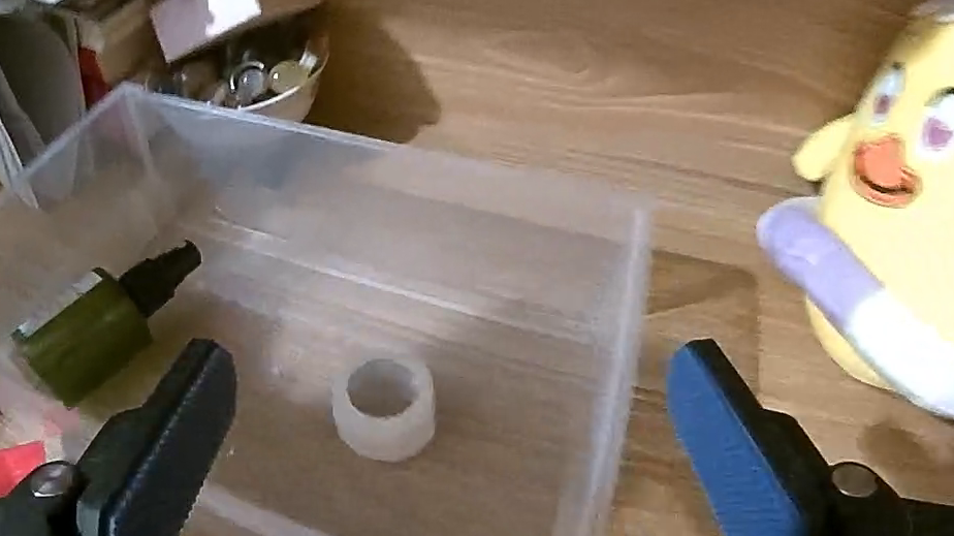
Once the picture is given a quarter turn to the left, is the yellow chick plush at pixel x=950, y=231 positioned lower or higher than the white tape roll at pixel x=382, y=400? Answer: higher
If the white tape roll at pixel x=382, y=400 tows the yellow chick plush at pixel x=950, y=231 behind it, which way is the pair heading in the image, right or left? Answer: left
